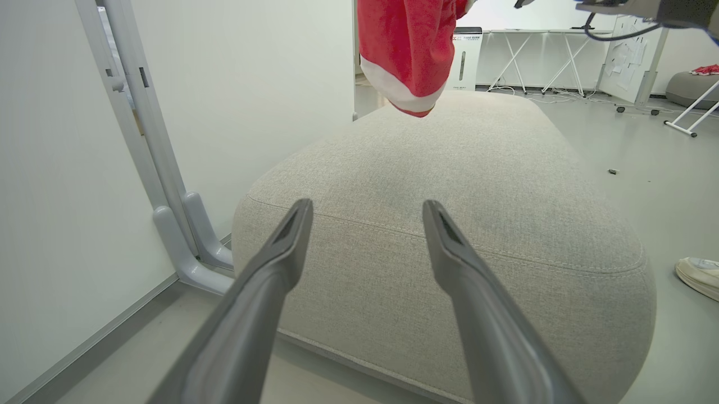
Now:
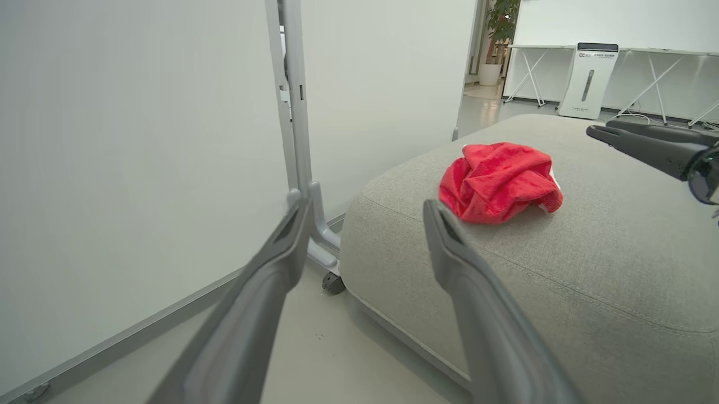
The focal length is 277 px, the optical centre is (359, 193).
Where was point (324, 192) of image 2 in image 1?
[206, 205]
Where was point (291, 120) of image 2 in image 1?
[134, 113]
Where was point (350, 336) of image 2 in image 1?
[272, 371]
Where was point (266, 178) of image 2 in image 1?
[115, 198]
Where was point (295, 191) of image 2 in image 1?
[164, 209]
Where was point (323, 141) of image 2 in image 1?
[194, 140]
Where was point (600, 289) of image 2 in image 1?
[530, 248]
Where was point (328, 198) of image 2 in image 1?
[214, 211]
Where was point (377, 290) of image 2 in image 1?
[290, 310]
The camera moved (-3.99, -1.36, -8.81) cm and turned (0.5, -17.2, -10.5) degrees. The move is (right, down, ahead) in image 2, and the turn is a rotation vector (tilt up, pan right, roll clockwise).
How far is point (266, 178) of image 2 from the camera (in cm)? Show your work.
In image 1: (115, 198)
Lens distortion: too large to triangulate
Depth by eye ≈ 64.7 cm
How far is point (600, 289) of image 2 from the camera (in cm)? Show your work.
In image 1: (530, 248)
Lens distortion: too large to triangulate
Depth by eye ≈ 29.4 cm
